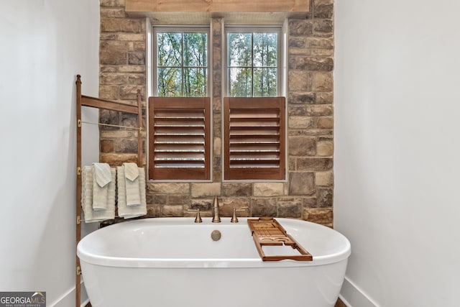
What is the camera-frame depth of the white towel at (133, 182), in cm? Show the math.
Edge pixels: (130, 162), (134, 205)
True size parallel to the image plane ≈ 35.8 cm
Size in the image = √((134 - 130)² + (205 - 162)²) = 43 px
Focal length ≈ 260 px
Depth = focal length · true size / size in the image = 260 · 35.8 / 43 = 216.5 cm
